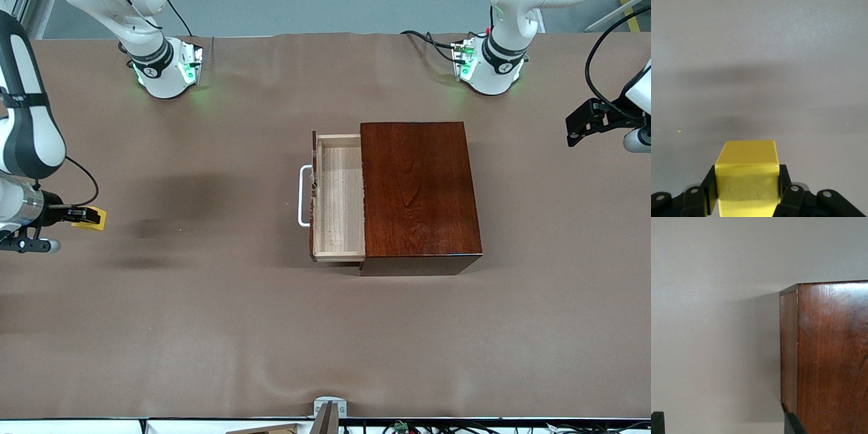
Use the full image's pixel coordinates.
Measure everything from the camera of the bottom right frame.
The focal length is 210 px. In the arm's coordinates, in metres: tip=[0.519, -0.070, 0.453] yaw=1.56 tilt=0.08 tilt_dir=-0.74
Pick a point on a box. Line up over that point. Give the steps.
Box: pixel (846, 365)
Where the gripper would land: (741, 344)
Error right in the picture: about 0.211 m
Error up in the picture: about -0.015 m
Picture right, in the arm's axes = (cos(yaw), sin(yaw)) = (cos(1.56), sin(1.56)) = (0.011, 1.000)
Picture up, in the arm's axes = (-sin(yaw), cos(yaw)) = (-1.000, 0.011)
Move = error right * picture right + error up * picture up = 0.211 * (0.011, 1.000) + (-0.015) * (-1.000, 0.011) = (0.017, 0.211) m
New position = tip + move = (0.519, -0.070) + (0.017, 0.211) = (0.536, 0.141) m
Distance to move = sqrt(0.017^2 + 0.211^2) = 0.212 m
Lined up already (within 0.02 m)? 0.212 >= 0.02, so no
